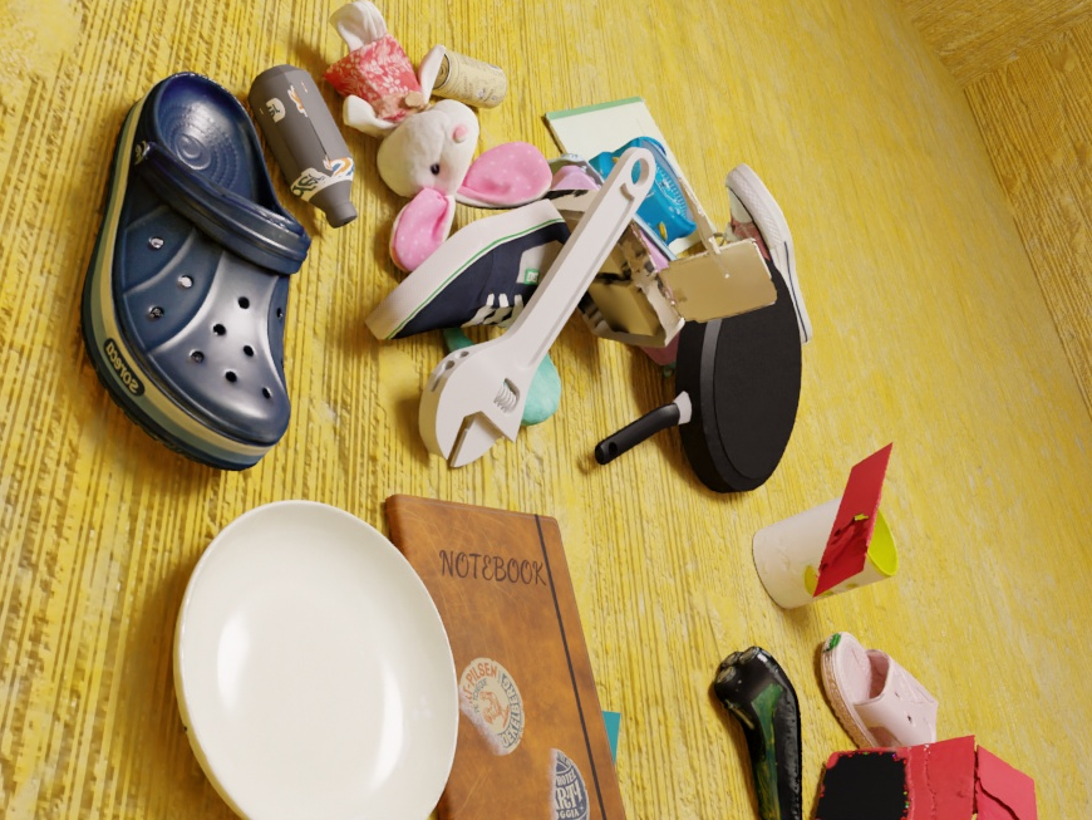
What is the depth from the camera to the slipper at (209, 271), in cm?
62.6
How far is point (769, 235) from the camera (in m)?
1.211
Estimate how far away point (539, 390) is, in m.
0.838
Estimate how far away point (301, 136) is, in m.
0.741
